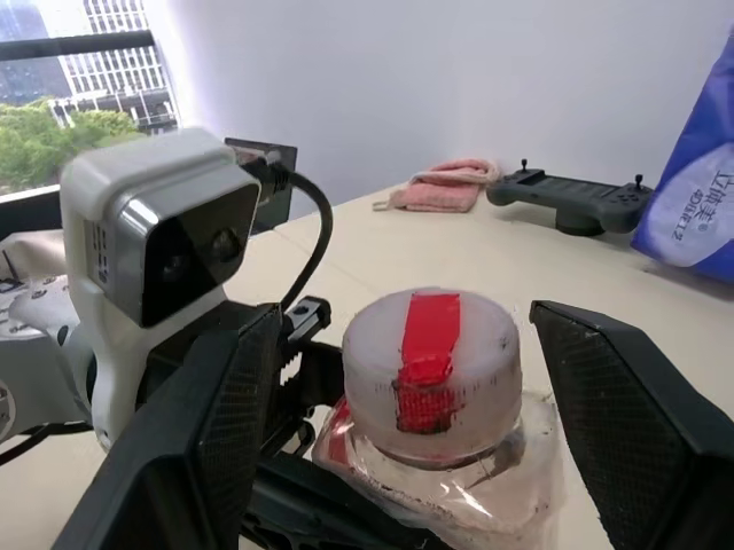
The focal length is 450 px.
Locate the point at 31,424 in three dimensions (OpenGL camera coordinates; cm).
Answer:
(-14.0, -6.2, -19.0)

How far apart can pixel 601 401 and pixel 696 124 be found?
1.645 feet

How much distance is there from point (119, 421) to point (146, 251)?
76 mm

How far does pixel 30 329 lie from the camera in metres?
0.178

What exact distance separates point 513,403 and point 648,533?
0.035 m

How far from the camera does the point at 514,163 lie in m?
0.769

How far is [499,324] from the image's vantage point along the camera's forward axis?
0.097 meters

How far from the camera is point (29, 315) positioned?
0.182m

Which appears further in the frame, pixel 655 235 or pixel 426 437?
pixel 655 235

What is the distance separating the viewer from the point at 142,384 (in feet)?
0.511

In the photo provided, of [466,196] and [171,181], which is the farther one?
[466,196]

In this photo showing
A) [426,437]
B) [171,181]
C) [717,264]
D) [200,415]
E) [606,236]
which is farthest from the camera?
[606,236]

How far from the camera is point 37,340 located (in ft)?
0.563

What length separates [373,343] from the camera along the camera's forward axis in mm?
98

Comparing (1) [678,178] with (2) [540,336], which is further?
(1) [678,178]

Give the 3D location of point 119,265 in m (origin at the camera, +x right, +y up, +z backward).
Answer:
(-0.063, 0.003, -0.118)

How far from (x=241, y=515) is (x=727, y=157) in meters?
0.524

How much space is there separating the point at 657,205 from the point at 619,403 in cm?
48.3

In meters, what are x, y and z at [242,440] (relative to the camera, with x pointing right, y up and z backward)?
(-0.019, -0.027, -0.074)

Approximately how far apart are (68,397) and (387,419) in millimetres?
155

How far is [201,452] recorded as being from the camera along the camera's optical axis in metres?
0.060

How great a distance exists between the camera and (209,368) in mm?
72

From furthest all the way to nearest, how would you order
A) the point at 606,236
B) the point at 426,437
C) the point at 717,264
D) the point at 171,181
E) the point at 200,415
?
the point at 606,236 → the point at 717,264 → the point at 171,181 → the point at 426,437 → the point at 200,415
